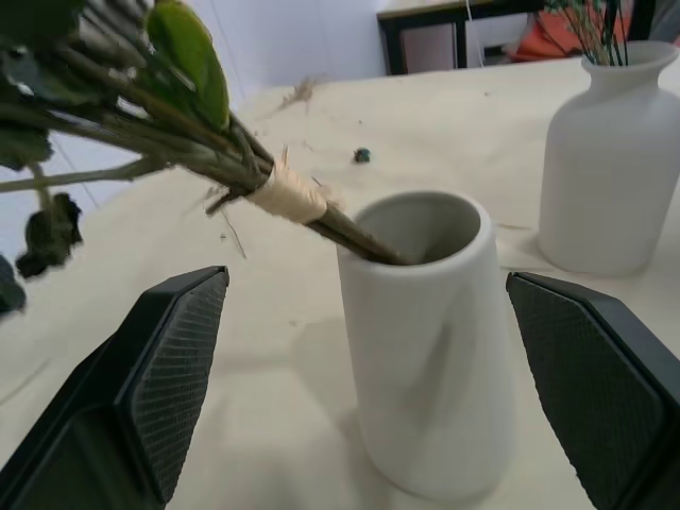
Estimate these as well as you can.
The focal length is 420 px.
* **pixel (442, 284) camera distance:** 14.0 cm.
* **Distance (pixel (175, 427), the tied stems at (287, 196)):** 6.7 cm.
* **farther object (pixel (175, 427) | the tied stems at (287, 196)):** The tied stems at (287, 196).
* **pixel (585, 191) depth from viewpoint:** 25.0 cm.
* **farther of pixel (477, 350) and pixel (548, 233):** Pixel (548, 233).
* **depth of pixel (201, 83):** 9.9 cm.
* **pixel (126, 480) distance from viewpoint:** 6.2 cm.
